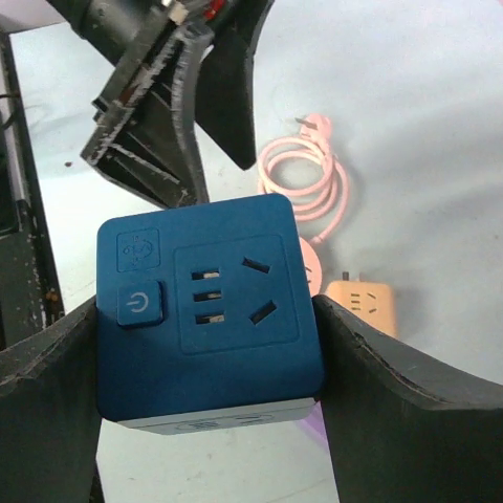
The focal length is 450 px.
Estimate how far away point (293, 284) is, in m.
0.118
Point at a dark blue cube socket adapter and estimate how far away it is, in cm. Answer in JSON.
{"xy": [211, 364], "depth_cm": 11.3}
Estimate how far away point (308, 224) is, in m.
0.490
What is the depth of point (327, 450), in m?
0.387
